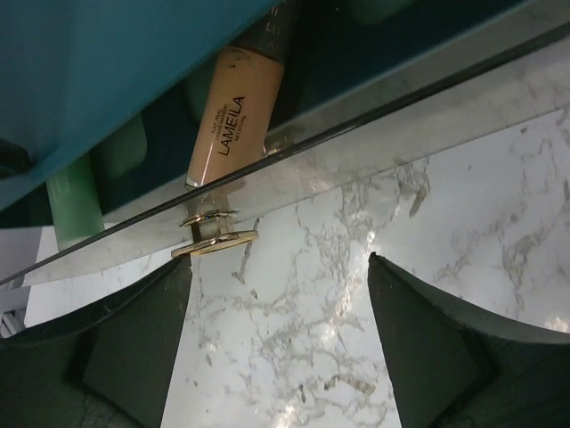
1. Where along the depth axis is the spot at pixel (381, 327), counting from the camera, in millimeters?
It's about 130 mm away.
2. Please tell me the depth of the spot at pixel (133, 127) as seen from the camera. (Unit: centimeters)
Roughly 24.1 cm from the viewpoint.
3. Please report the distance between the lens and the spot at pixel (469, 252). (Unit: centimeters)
Somewhere near 20.9 cm.
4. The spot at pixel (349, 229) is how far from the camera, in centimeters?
Roughly 25.0 cm from the viewpoint.
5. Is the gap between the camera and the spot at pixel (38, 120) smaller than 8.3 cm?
Nope
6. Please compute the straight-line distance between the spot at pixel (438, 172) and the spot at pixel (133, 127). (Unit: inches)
Straight line: 8.1 in.
